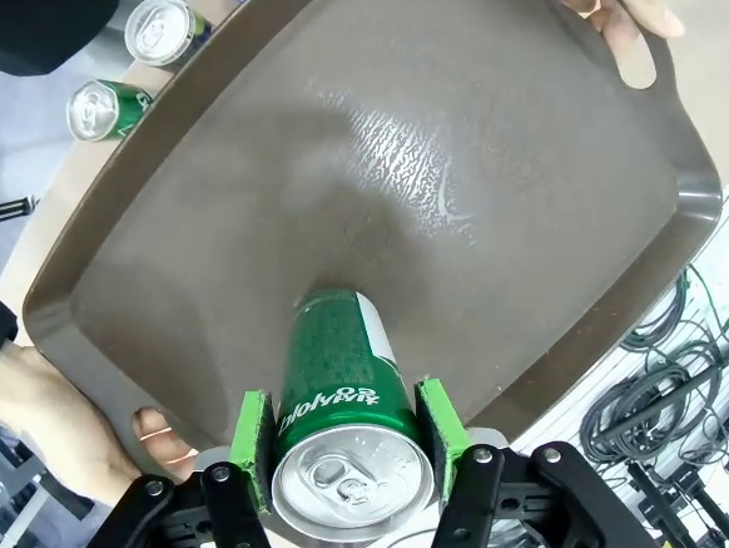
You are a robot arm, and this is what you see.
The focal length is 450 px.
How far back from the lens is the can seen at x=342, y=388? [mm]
Around 139mm.

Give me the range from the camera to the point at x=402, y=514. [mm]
It's roughly 125mm from the lens.

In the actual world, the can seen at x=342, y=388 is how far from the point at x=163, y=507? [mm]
Just about 66mm.

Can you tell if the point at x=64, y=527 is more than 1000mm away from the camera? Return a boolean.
true

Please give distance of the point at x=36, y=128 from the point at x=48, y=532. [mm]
Just about 2043mm.

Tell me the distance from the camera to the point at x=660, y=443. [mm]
712mm from the camera.

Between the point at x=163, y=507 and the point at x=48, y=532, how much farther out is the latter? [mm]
Estimated 1634mm.

